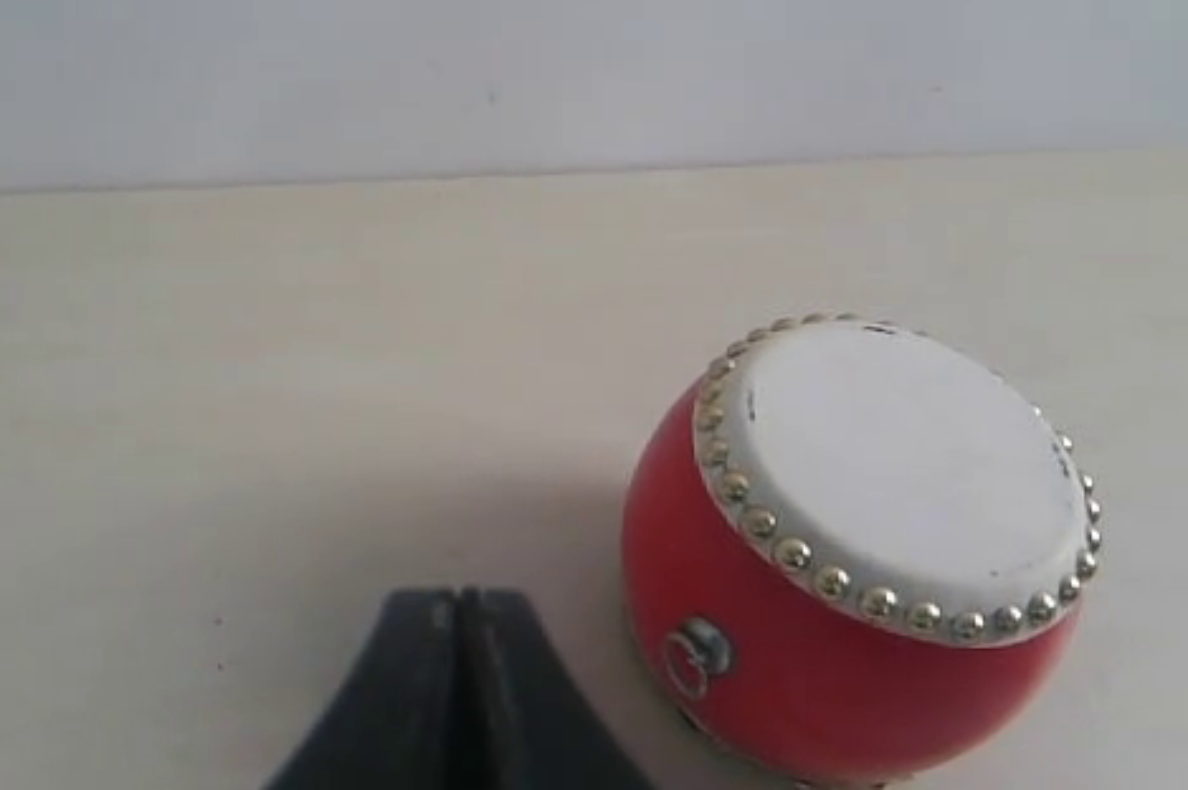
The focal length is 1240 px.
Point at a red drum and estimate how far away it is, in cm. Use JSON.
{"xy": [862, 538], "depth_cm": 35.8}
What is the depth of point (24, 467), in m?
0.46
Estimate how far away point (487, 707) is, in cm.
9.3
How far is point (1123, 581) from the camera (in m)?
0.51
